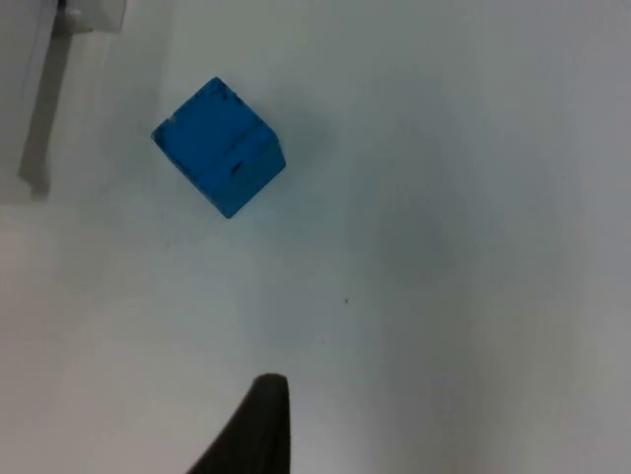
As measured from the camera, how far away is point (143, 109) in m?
0.381

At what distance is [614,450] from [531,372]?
0.185 ft

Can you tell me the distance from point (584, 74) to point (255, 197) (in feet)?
0.699

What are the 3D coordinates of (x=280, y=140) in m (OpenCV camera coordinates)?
(-0.021, -0.070, 0.371)

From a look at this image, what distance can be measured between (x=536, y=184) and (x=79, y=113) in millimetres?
284

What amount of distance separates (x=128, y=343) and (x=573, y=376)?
248 millimetres

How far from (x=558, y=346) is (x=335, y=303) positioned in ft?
0.409

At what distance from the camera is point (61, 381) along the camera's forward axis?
0.344m

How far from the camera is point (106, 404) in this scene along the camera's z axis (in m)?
0.340

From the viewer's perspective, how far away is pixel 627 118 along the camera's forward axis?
1.184ft

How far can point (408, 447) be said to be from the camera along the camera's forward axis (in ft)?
1.068

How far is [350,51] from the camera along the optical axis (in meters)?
0.382

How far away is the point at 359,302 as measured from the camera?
34.5 cm

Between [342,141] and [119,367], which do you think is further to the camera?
[342,141]

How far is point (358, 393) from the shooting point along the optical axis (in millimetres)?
334

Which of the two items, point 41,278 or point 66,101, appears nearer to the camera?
point 41,278

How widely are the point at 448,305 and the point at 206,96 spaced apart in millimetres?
177

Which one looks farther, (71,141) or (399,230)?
(71,141)

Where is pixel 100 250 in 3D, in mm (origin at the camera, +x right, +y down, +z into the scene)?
(-128, -2, 361)

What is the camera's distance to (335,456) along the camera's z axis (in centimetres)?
32.7

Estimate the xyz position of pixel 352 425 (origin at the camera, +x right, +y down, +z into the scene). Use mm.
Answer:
(21, 93, 330)
